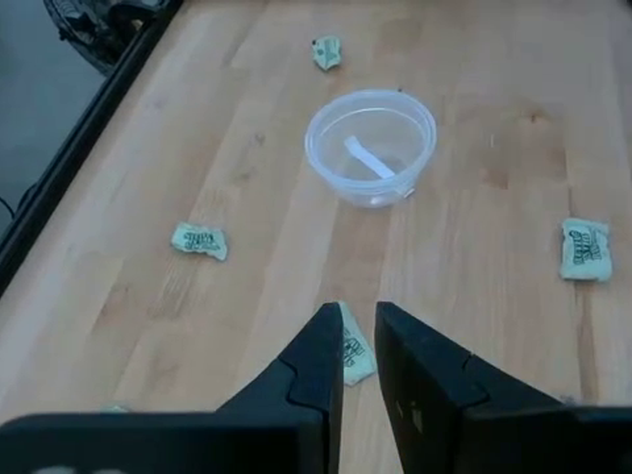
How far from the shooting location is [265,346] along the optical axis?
32.5 centimetres

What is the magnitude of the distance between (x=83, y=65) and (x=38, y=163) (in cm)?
67.4

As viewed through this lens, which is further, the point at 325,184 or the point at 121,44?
the point at 121,44

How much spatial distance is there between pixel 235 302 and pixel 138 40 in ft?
1.362

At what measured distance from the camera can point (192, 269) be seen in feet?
1.226

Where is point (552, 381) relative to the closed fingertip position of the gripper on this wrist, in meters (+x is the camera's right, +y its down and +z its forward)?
(0.145, 0.074, 0.167)

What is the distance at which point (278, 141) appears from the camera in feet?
1.434

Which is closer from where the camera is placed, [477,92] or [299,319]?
[299,319]

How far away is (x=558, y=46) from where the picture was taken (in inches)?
17.14

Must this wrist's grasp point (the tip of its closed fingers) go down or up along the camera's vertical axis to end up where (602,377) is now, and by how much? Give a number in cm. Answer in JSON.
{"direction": "down", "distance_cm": 7.0}

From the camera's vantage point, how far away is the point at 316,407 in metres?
0.058

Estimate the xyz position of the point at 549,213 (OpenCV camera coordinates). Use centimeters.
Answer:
(18.7, -1.8, 34.1)

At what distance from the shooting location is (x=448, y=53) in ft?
1.510

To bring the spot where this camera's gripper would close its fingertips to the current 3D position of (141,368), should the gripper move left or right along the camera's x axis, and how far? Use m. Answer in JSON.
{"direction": "left", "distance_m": 0.147}

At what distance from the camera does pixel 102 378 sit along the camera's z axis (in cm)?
33.4

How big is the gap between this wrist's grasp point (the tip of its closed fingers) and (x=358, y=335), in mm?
213

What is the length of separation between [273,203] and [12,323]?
258 millimetres

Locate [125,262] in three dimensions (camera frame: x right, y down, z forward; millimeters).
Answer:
(-176, 24, 391)

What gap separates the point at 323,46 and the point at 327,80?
0.056 metres

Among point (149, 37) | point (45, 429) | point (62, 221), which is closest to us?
point (45, 429)

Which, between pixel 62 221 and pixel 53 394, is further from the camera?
pixel 62 221

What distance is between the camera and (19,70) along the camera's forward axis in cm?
233.8

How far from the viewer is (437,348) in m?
0.078

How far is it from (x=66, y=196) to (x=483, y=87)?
0.448 m

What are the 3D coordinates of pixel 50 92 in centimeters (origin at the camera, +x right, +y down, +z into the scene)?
(-135.9, -73.8, 216.5)

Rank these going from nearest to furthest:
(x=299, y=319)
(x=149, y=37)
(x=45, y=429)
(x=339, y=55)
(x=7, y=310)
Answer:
1. (x=45, y=429)
2. (x=299, y=319)
3. (x=7, y=310)
4. (x=339, y=55)
5. (x=149, y=37)

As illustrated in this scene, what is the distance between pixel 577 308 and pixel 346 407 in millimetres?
176
